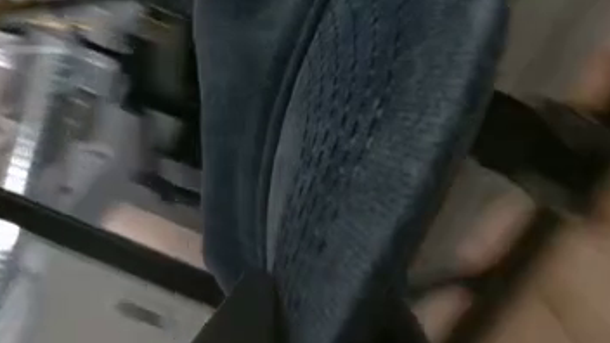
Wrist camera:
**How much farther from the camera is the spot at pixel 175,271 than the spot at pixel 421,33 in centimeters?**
Relative to the spot at pixel 421,33, the spot at pixel 175,271 is further back by 69.9 cm.

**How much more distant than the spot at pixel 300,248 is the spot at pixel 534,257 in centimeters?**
Behind the spot at pixel 300,248, at a greater camera distance, sits the spot at pixel 534,257, by 73.1 cm.

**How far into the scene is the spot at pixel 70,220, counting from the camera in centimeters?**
Looking through the camera, the spot at pixel 70,220 is about 75.9 cm away.

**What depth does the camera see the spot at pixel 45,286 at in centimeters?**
The camera sees the spot at pixel 45,286 at a depth of 522.4 cm.

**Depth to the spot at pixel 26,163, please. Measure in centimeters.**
From the lens, the spot at pixel 26,163 is about 458.0 cm away.

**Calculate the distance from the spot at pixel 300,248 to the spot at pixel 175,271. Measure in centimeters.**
The estimated distance from the spot at pixel 175,271 to the spot at pixel 300,248 is 73.0 cm.

